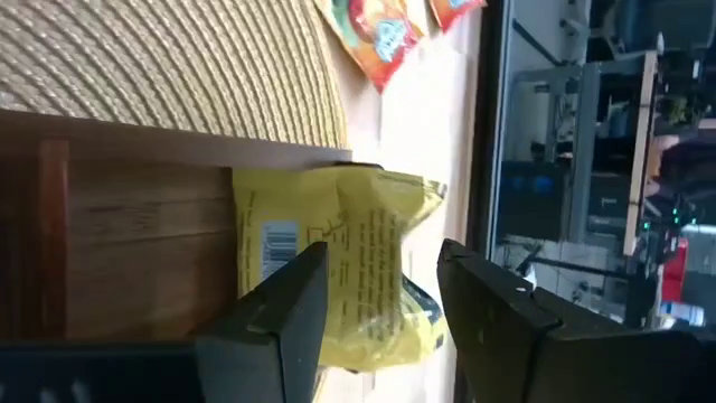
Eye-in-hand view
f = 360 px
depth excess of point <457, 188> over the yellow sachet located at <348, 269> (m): 0.20
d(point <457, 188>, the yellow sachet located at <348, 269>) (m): 0.22
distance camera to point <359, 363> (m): 0.11
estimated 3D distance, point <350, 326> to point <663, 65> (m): 3.20
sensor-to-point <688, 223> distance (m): 2.44
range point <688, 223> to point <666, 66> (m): 1.06
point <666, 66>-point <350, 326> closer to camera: point <350, 326>
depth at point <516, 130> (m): 2.73
